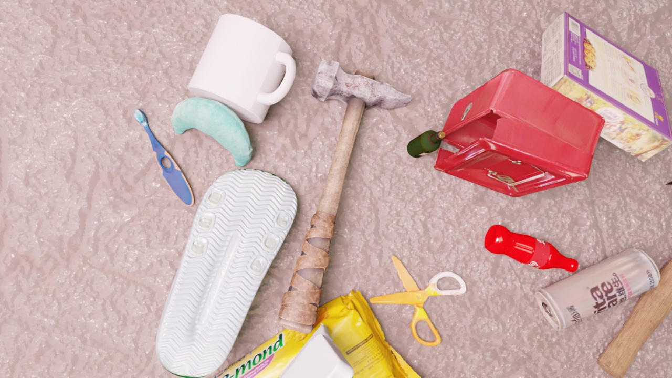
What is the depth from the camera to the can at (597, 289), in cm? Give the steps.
Edge pixels: (541, 313), (654, 261)
True span parallel to the image plane ≈ 15.4 cm
Apparent span = √((654 - 541)² + (313 - 261)²) = 124 px
Focal length ≈ 480 px
Depth = focal length · true span / apparent span = 480 · 15.4 / 124 = 59.6 cm
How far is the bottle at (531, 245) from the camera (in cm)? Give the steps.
Edge pixels: (485, 235), (578, 267)
True span parallel to the image plane ≈ 12.5 cm
Apparent span = √((578 - 485)² + (267 - 235)²) = 98 px
Depth = focal length · true span / apparent span = 480 · 12.5 / 98 = 61.2 cm
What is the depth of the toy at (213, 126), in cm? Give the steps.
Edge pixels: (174, 107), (252, 150)
True span parallel to the image plane ≈ 10.3 cm
Apparent span = √((252 - 174)² + (150 - 107)²) = 89 px
Depth = focal length · true span / apparent span = 480 · 10.3 / 89 = 55.6 cm
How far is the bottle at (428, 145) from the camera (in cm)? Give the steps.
Edge pixels: (407, 151), (445, 134)
True span parallel to the image plane ≈ 4.9 cm
Apparent span = √((445 - 407)² + (151 - 134)²) = 42 px
Depth = focal length · true span / apparent span = 480 · 4.9 / 42 = 56.0 cm
